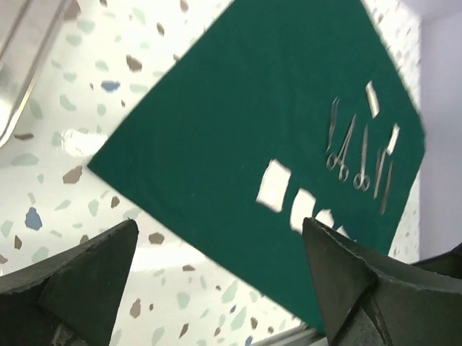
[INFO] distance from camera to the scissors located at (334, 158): 0.52 metres
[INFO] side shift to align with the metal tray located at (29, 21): left by 0.18 metres
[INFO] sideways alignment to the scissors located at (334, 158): right by 0.19 metres
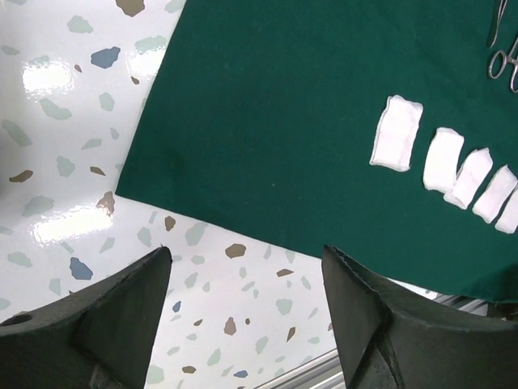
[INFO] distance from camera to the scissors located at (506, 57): 0.34 metres
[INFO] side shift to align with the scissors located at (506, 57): right by 0.27 metres
